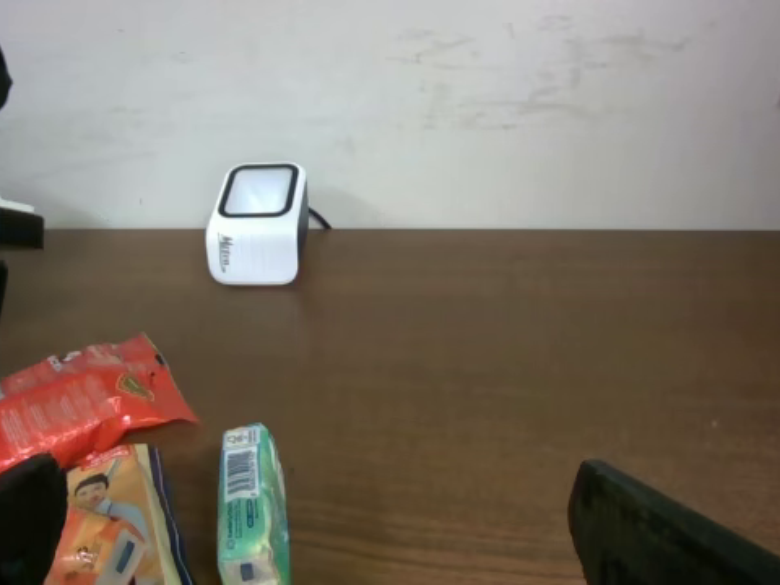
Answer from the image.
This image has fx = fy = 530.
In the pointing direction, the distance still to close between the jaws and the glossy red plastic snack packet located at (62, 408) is 19.2 centimetres.
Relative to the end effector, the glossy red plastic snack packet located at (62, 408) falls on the left.
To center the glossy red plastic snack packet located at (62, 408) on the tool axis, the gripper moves 15.8 centimetres left and 13.0 centimetres down.
